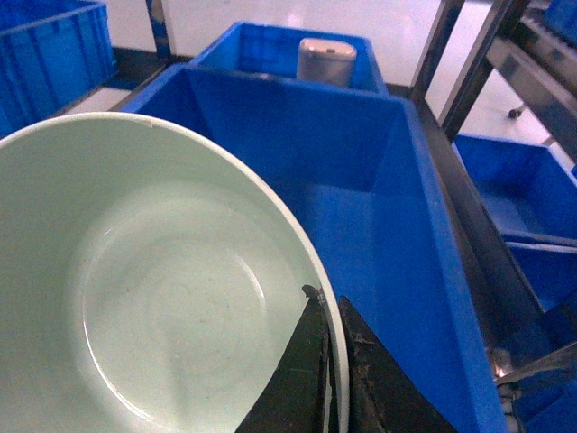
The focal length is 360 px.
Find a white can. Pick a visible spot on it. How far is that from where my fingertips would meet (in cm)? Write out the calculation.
Where the fingertips would meet: at (328, 304), depth: about 10.1 cm
White can: at (326, 61), depth: about 79.3 cm
Forward = object depth - fingertip depth = 79.3 - 10.1 = 69.2 cm
Right of the fingertips: about 5.8 cm
Down from the fingertips: about -38.0 cm
Total distance = sqrt(forward^2 + right^2 + down^2) = sqrt(69.2^2 + 5.8^2 + (-38.0)^2) = 79.2 cm
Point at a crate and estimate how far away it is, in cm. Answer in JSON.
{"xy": [379, 189], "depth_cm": 56.2}
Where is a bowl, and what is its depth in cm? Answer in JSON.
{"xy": [145, 289], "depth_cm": 12.5}
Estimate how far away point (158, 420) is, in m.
0.122
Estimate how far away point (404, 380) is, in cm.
6.9
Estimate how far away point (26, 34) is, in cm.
64.7
